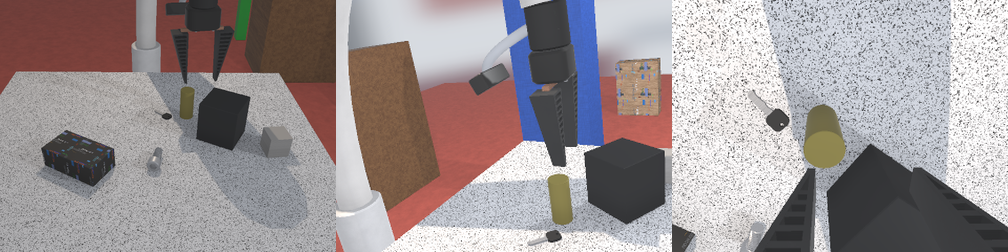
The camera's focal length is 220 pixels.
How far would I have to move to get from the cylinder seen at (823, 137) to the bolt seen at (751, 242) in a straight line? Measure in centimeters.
18.7
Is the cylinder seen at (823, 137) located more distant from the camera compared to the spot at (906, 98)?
No.
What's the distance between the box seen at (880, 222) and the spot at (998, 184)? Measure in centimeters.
19.2
